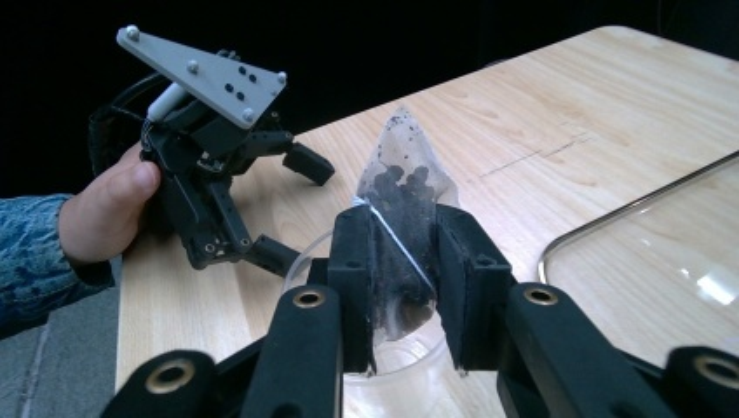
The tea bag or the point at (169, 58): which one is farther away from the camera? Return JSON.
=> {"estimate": "point at (169, 58)"}
